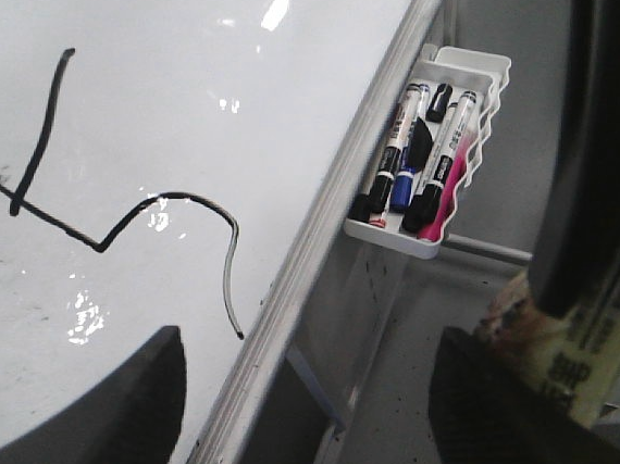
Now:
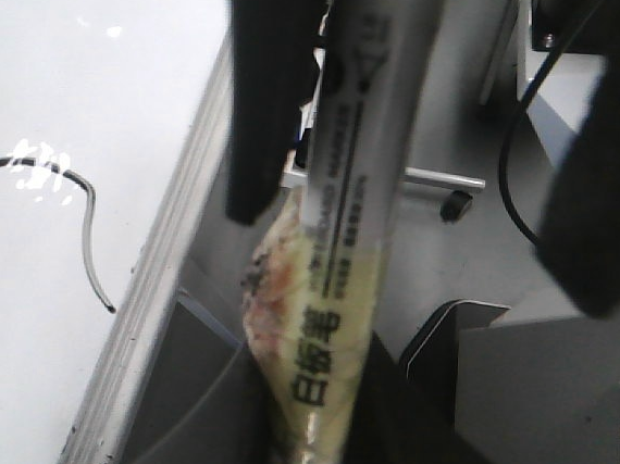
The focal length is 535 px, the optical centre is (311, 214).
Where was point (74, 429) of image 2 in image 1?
[198, 443]
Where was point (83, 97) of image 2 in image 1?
[238, 146]
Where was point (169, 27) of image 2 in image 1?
[312, 92]
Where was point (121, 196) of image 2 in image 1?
[259, 234]
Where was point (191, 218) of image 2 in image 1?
[316, 262]
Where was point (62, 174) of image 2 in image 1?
[215, 210]
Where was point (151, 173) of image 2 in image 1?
[285, 217]
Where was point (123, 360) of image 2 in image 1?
[246, 385]
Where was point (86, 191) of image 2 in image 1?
[232, 227]
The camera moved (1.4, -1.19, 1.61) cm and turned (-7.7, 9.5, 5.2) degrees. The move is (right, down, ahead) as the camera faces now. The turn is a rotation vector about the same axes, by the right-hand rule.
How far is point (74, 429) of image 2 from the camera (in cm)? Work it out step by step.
In image 1: (198, 443)
Lens distortion: small
With the camera's turn undone = (198, 443) rotated by (7.7, -9.5, -5.2) degrees = (128, 383)
Shift in x = 128 - 74 = 54 px
Pixels from centre = 128 - 311 = -183 px
Depth = (focal length · move right - pixels from centre · move ahead) / shift = (535 · 1.4 - (-183) · 1.61) / 54 = (749 - (-294.63)) / 54 = 1043.63 / 54 = 19.3 cm
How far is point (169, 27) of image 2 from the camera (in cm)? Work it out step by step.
In image 1: (312, 92)
Lens distortion: small
With the camera's turn undone = (312, 92) rotated by (7.7, -9.5, -5.2) degrees = (205, 15)
Shift in x = 205 - 169 = 36 px
Pixels from centre = 205 - 311 = -106 px
Depth = (focal length · move right - pixels from centre · move ahead) / shift = (535 · 1.4 - (-106) · 1.61) / 36 = (749 - (-170.66)) / 36 = 919.66 / 36 = 25.5 cm
